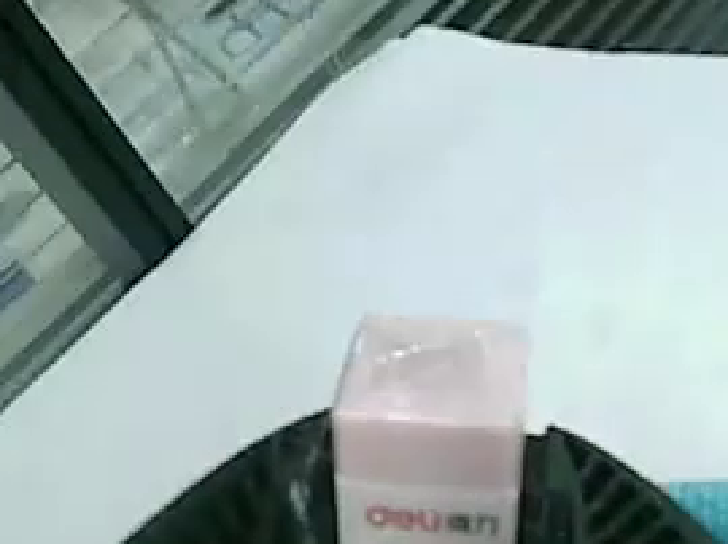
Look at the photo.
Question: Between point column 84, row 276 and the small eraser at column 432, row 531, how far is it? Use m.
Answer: 0.52 m

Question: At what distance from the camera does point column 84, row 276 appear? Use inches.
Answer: 25 in

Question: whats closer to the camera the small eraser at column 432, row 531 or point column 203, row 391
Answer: The small eraser at column 432, row 531

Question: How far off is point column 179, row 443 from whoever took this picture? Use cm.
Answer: 49 cm

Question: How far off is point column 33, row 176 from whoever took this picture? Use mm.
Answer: 609 mm

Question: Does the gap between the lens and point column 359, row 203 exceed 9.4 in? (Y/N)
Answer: Y

